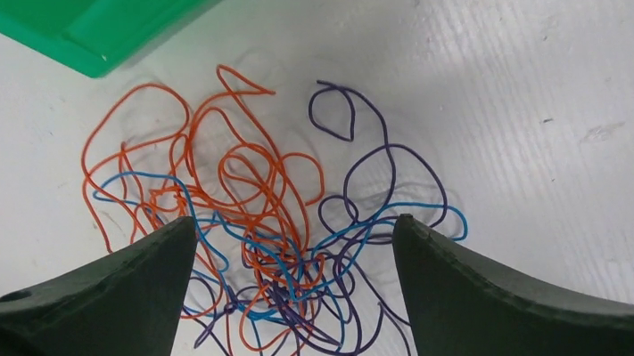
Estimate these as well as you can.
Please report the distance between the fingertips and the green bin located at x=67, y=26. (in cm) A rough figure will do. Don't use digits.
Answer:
Fourteen centimetres.
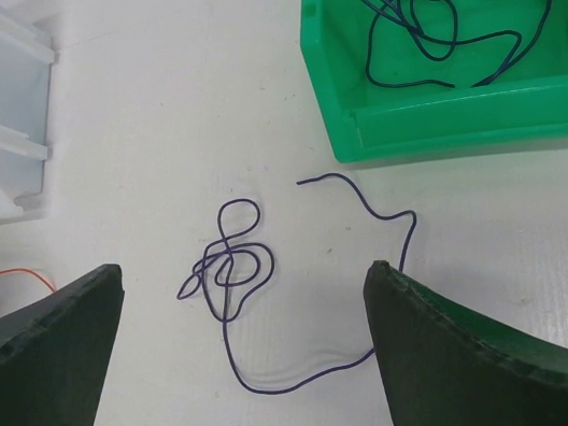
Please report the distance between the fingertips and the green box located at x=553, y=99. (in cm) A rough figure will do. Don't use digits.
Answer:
Fifteen centimetres.
